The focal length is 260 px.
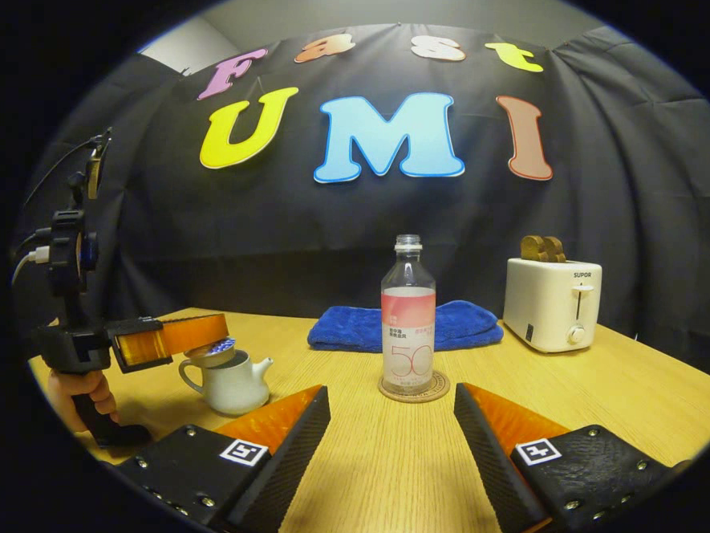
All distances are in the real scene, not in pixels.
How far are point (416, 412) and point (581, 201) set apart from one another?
71.0cm

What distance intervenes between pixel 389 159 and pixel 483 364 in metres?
0.524

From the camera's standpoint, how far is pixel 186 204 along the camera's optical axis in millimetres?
672

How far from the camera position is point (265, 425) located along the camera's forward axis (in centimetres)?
9.2

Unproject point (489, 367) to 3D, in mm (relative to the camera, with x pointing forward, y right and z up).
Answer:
(300, 189, -164)

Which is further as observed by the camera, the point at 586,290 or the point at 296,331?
the point at 296,331

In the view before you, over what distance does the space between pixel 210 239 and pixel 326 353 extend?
0.535 m

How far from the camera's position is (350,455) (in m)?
0.159

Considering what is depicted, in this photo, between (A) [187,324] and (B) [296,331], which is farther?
(B) [296,331]

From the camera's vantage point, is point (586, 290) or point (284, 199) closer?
point (586, 290)

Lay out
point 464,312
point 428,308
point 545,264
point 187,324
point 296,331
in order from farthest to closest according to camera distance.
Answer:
point 296,331, point 464,312, point 545,264, point 428,308, point 187,324

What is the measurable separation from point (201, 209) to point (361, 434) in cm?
77.5

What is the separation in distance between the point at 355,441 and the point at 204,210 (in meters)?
0.767

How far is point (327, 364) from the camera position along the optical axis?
35.9 cm

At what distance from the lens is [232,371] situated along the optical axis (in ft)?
0.687

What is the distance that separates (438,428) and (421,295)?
153 millimetres

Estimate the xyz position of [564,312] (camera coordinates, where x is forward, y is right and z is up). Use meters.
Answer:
(0.274, 0.305, -0.074)

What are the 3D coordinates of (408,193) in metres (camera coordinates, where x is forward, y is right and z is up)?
(0.552, 0.118, 0.192)

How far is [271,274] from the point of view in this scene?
644mm

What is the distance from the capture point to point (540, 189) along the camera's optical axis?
1.603 ft

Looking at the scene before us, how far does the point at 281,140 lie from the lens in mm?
600

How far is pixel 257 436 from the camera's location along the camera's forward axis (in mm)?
81

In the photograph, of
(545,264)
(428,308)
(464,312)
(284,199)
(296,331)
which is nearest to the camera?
(428,308)
